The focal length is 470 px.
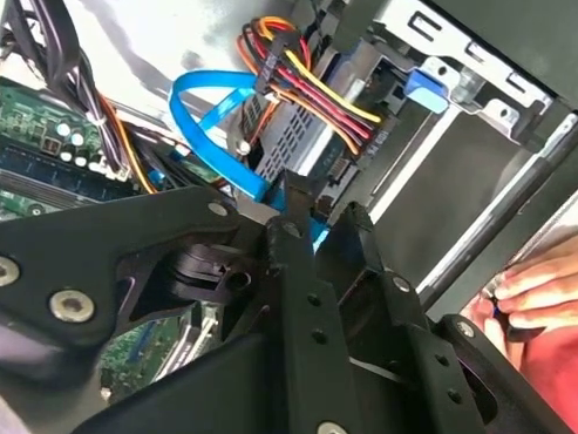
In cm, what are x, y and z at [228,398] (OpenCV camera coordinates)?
(-1.0, 2.9, 7.3)

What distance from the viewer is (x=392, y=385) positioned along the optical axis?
0.092 meters

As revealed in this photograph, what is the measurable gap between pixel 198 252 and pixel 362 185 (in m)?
0.111

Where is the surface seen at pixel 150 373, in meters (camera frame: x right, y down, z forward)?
(-0.109, 0.123, 0.359)

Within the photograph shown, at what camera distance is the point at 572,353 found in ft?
2.175

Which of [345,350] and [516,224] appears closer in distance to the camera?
[345,350]

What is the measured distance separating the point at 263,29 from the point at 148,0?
145mm

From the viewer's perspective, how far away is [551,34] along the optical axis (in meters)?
0.160

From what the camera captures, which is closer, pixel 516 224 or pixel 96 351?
pixel 96 351

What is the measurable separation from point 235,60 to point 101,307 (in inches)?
10.77

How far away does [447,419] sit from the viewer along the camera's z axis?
79 mm

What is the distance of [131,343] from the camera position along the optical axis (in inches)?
16.47

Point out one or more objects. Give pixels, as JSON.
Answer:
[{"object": "cables", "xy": [300, 83]}]

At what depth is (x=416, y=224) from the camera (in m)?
0.270

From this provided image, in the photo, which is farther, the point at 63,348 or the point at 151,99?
the point at 151,99

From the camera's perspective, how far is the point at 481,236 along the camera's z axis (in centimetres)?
21.3

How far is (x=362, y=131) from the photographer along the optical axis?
0.602 feet

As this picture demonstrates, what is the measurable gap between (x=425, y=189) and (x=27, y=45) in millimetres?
214
